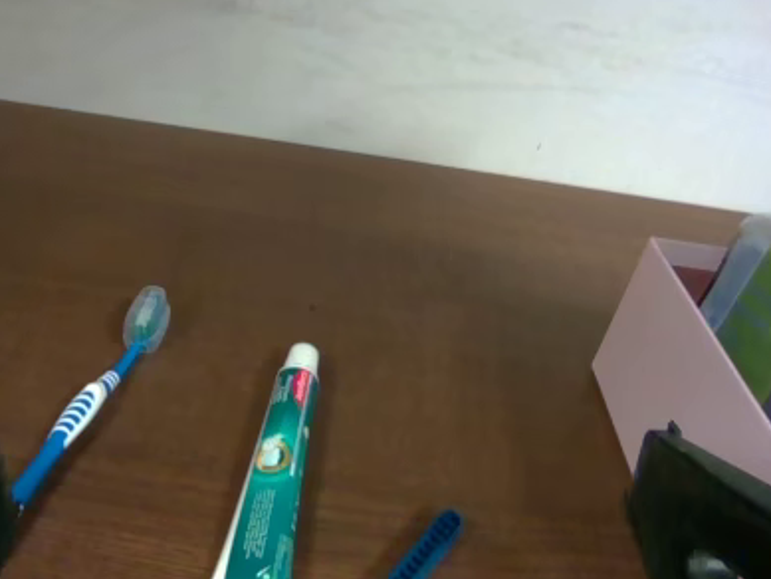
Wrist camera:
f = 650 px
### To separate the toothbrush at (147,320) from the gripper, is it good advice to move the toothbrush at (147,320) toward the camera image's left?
yes

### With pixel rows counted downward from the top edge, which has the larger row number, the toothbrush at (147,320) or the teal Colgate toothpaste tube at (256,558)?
the teal Colgate toothpaste tube

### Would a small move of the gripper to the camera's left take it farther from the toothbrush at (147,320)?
no

